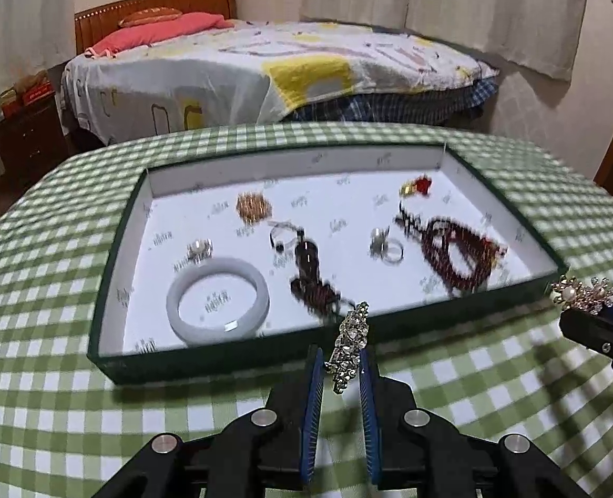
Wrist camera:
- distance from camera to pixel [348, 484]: 13 cm
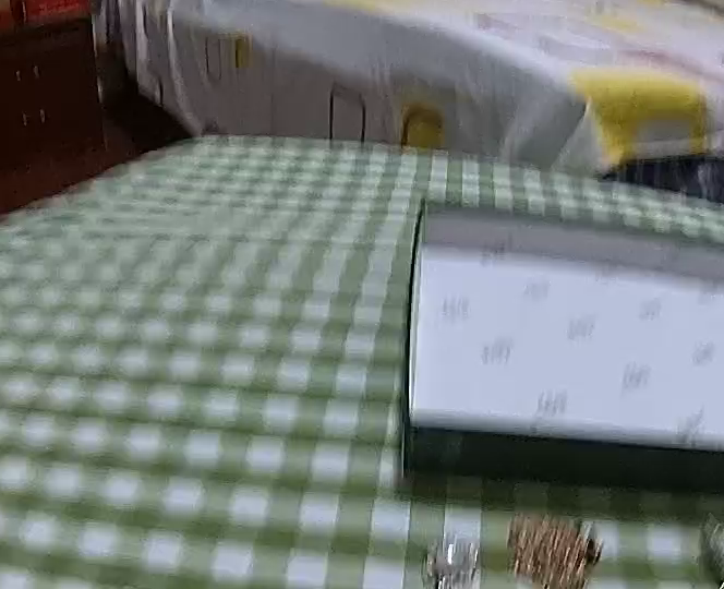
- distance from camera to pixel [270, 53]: 113 cm
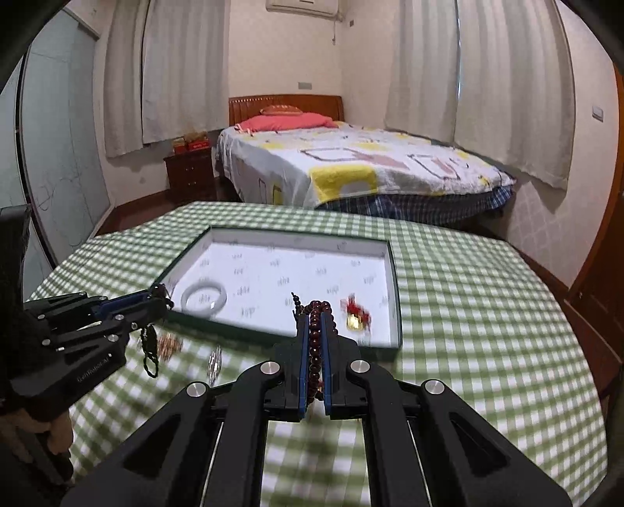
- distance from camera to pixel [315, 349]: 11 cm
